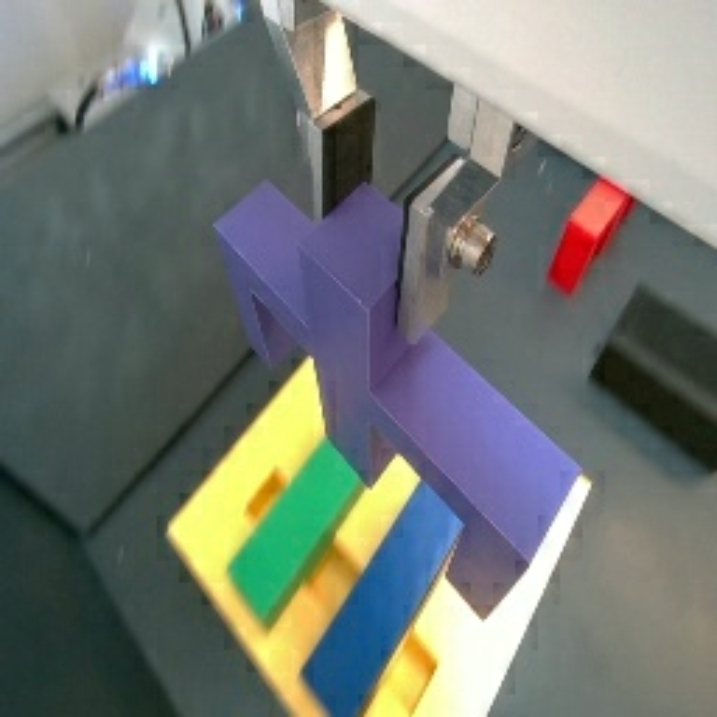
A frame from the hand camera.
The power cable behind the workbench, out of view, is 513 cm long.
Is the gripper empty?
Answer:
No, it's holding a piece.
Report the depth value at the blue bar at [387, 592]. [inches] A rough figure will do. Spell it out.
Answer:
Eleven inches
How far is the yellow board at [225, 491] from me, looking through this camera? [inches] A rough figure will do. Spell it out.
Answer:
Thirteen inches
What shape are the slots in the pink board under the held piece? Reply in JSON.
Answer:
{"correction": "The board is yellow, not pink.", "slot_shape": "rectangular"}
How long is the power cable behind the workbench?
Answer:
The power cable is 513 cm long.
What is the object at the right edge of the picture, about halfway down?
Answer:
A black block
